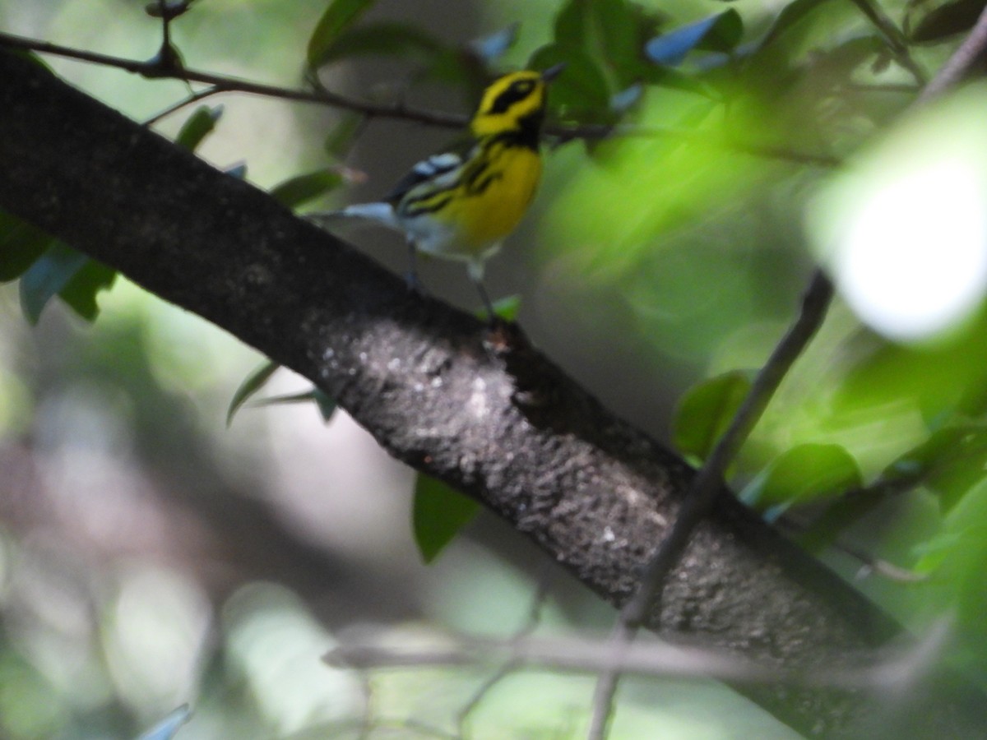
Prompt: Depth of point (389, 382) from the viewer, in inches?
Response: 27.2 inches

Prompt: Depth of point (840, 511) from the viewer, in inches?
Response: 26.0 inches

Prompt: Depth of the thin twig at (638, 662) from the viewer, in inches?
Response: 19.6 inches

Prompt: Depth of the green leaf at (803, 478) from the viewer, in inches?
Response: 25.3 inches

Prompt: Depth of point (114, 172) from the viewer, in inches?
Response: 27.6 inches

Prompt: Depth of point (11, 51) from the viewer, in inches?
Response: 27.9 inches

